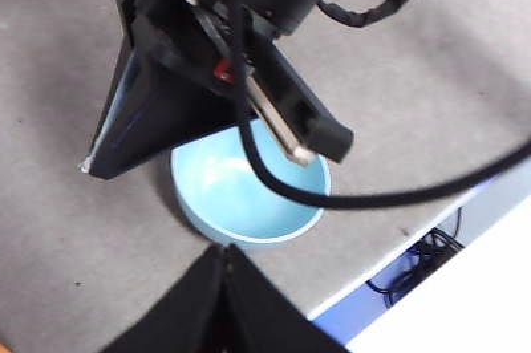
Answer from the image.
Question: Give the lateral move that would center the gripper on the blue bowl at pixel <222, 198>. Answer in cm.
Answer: left: 0.1 cm

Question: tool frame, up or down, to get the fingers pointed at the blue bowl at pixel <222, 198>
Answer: down

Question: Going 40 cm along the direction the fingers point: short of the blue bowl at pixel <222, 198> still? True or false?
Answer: false

